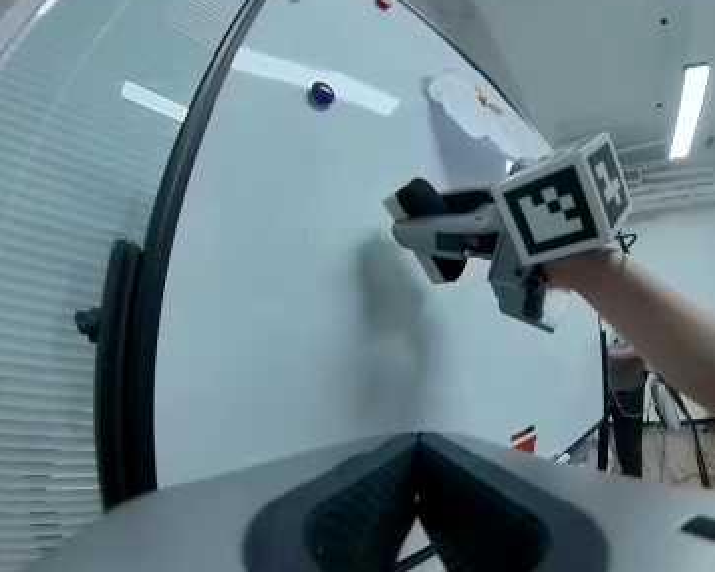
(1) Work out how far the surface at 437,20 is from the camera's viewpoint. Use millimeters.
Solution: Approx. 1935 mm.
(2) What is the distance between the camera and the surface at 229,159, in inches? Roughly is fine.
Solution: Approx. 10 in.
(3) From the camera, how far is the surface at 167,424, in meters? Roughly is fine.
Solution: Approx. 0.19 m.
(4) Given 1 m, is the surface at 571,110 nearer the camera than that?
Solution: Nope.
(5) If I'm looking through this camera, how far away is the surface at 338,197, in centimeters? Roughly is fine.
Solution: Approx. 31 cm.
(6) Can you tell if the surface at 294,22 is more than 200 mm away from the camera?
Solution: Yep.
